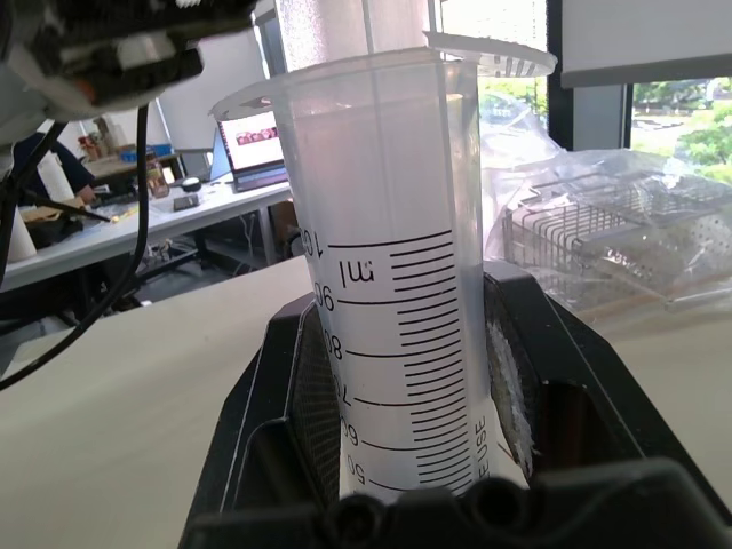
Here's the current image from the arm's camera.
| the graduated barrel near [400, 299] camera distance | 7.4 cm |
